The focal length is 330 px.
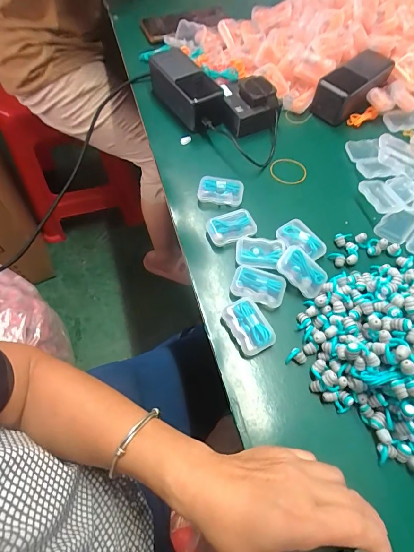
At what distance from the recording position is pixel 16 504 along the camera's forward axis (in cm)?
23.1

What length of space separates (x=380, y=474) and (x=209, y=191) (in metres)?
0.34

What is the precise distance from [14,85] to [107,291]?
653 millimetres

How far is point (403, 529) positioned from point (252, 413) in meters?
0.16

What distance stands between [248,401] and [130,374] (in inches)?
9.13

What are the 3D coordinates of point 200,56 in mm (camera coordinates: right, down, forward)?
(-10, -334, 506)

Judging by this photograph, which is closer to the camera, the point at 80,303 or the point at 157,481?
the point at 157,481

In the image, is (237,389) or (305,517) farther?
(237,389)

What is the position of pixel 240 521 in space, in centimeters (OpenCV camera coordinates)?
(2.2, 16.5, 22.3)

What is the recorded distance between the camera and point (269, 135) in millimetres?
474

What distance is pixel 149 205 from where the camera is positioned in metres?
0.94

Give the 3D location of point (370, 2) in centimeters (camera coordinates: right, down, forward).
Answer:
(25.7, -43.0, 52.3)

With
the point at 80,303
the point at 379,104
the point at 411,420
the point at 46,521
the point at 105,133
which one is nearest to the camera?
the point at 46,521

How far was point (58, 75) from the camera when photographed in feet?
2.36

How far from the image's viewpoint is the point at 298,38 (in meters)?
0.51

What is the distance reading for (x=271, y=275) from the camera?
1.163 feet

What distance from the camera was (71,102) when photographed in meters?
0.75

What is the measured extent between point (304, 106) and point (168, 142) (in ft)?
0.69

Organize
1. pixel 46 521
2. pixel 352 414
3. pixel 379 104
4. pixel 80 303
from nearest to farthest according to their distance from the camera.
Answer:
1. pixel 46 521
2. pixel 352 414
3. pixel 379 104
4. pixel 80 303

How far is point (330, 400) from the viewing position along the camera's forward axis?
302mm

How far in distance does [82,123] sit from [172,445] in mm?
791

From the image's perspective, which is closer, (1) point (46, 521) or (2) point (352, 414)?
(1) point (46, 521)

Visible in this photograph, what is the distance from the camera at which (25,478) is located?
0.24 m
